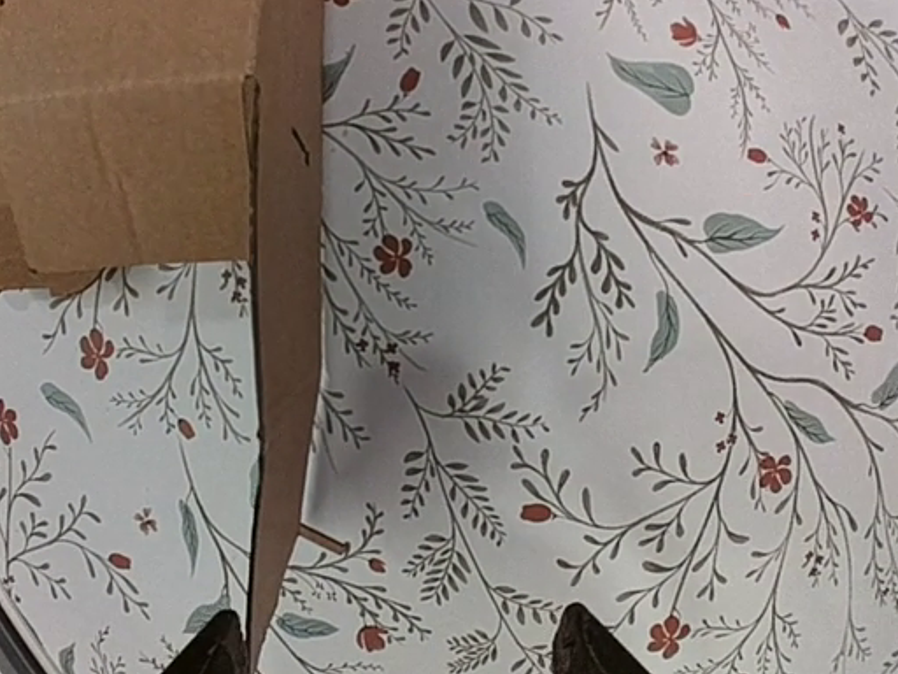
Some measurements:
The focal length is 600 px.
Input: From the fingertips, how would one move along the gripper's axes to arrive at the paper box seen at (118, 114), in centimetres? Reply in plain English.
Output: Go 5.4 cm to the left, 8.2 cm up and 4.8 cm forward.
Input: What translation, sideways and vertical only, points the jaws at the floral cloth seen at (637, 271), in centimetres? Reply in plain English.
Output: You'd go 8.3 cm to the right and 2.5 cm up.
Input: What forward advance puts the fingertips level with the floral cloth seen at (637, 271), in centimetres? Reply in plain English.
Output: Approx. 12.0 cm.
